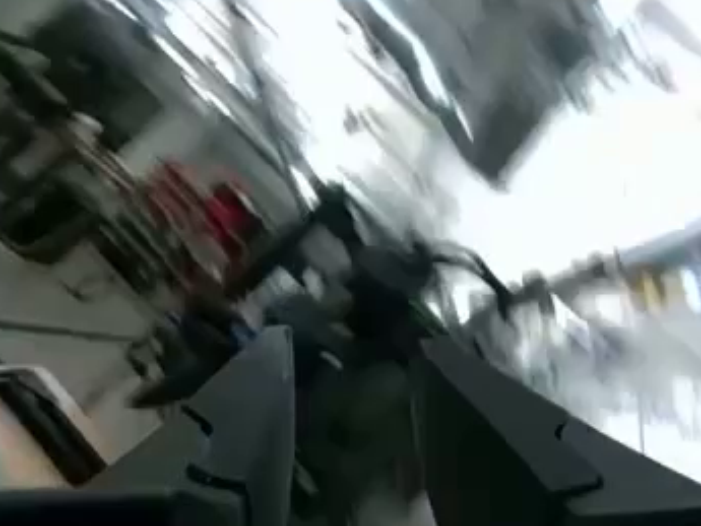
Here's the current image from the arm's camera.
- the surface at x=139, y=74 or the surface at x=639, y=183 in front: The surface at x=639, y=183
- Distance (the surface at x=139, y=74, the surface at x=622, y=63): 205 centimetres
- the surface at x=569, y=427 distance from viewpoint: 8 centimetres
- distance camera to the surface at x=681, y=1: 193 centimetres
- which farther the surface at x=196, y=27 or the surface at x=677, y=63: The surface at x=196, y=27
